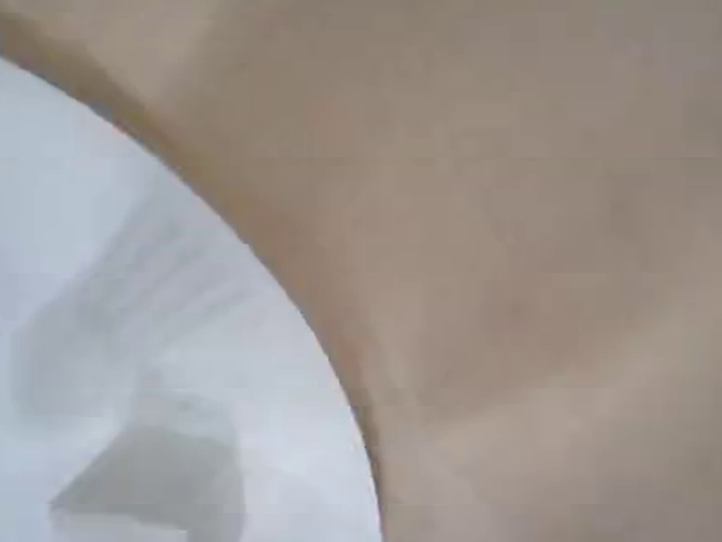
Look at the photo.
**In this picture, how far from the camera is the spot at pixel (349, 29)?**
I'd say 9.4cm.

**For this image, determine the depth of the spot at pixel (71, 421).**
The camera is 10.9cm from the spot at pixel (71, 421).

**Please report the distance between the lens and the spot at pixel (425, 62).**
It's about 9.6cm away.

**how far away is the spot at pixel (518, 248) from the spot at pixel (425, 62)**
About 3.2cm, straight-line.

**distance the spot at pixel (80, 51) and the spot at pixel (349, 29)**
It's about 3.8cm.

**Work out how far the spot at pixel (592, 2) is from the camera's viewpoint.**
Roughly 9.6cm.

